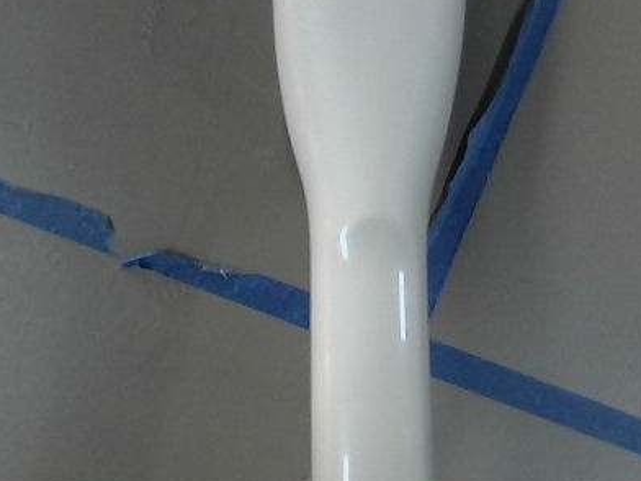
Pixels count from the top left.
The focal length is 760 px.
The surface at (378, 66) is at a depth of 14.8 cm.
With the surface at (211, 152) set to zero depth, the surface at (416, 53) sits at -5.0 cm.
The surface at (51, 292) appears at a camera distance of 20.2 cm.
